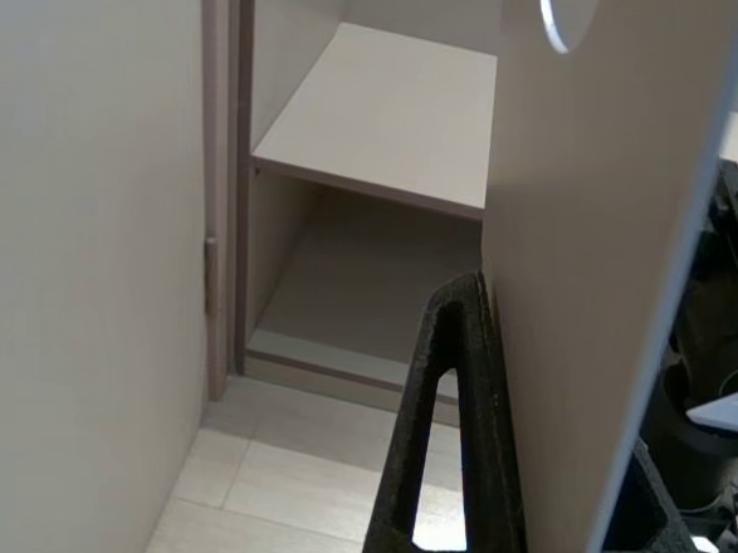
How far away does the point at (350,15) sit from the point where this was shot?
About 1.34 m
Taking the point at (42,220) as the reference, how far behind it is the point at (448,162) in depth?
About 0.47 m
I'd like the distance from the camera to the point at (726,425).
About 0.47 m
